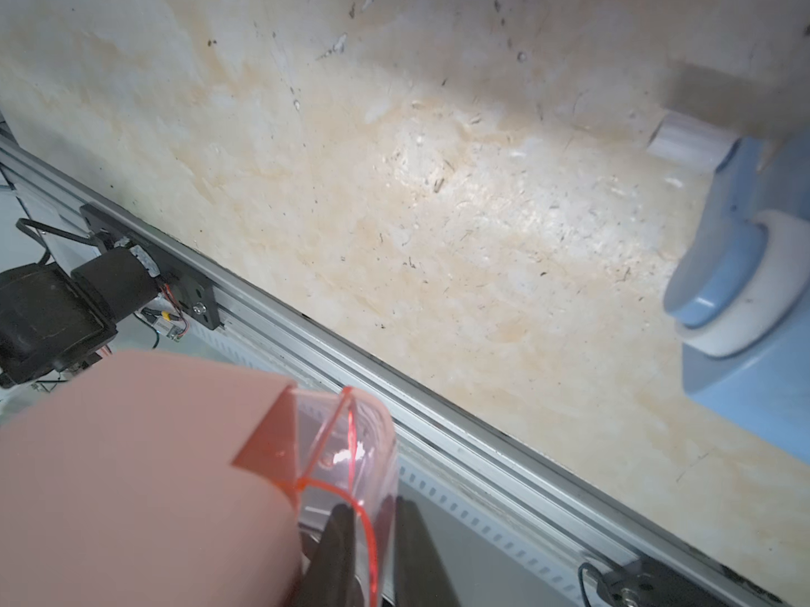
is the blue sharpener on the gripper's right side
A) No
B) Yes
B

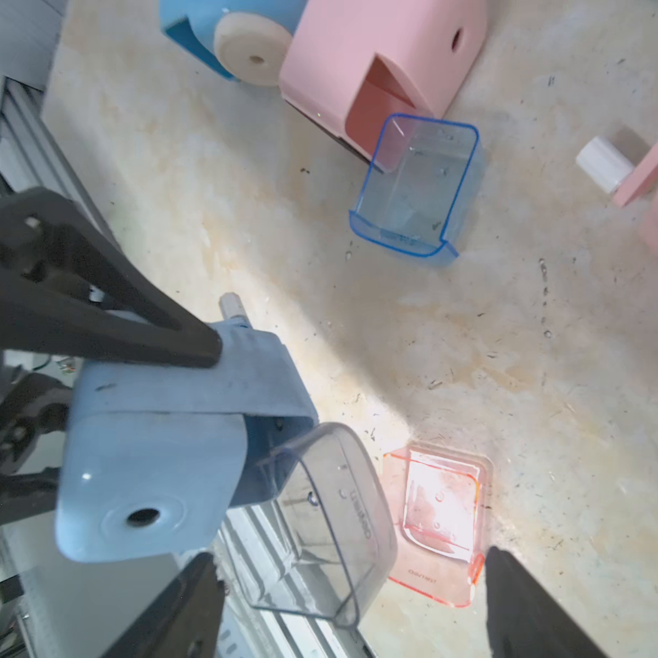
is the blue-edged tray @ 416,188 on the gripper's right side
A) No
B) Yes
B

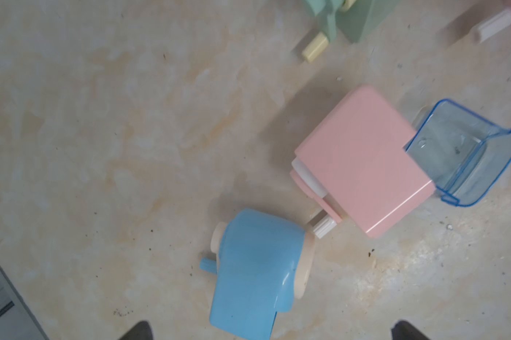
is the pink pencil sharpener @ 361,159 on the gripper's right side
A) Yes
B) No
A

